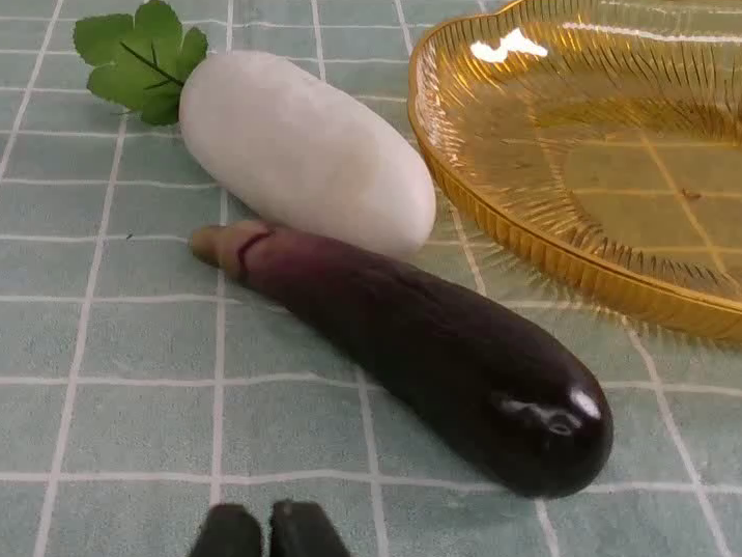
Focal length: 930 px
Query: If you cropped inward from the right edge of this photo, which would be cut off first, the radish at pixel (290, 143) or the glossy purple-black eggplant at pixel (503, 392)?
A: the glossy purple-black eggplant B: the radish
Result: A
Query: Loading items starting from the right side of the image, is the radish at pixel (290, 143) loaded before or after the glossy purple-black eggplant at pixel (503, 392)?
A: after B: before
Result: A
Query: Suppose you trimmed away the left half of the picture. Would most of the amber plate at pixel (659, 133) remain?
A: no B: yes
Result: B
Query: If a waterline drawn on the image rose steadily from its bottom edge, which of the radish at pixel (290, 143) or the glossy purple-black eggplant at pixel (503, 392) would it reach last?
A: the glossy purple-black eggplant B: the radish
Result: B
Query: To get rid of the part of the amber plate at pixel (659, 133) with a single half-width crop, which side should I cut away, left or right?
A: left B: right
Result: B
